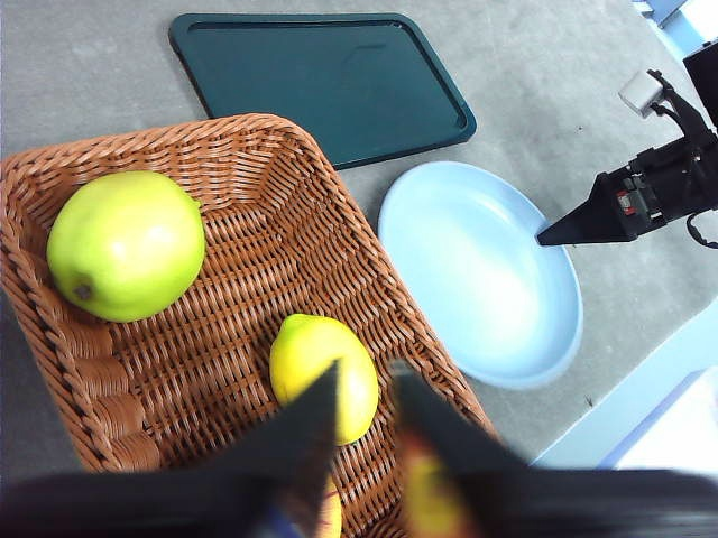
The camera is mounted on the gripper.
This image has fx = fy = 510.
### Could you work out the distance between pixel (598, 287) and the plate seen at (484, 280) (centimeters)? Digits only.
14.5

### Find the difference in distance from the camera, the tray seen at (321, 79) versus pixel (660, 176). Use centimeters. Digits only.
7.0

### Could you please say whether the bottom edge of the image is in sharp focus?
No, the bottom edge is heavily blurred.

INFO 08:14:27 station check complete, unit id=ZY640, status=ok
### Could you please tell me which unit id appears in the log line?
The unit id is ZY640.

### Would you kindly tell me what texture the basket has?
It has a woven, wicker-like texture.

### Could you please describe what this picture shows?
A brown woven basket holding a large green fruit and a yellow fruit sits on a grey surface beside a dark green tray and a light blue plate, with a black mechanical device at the right and blurred shapes at the bottom.

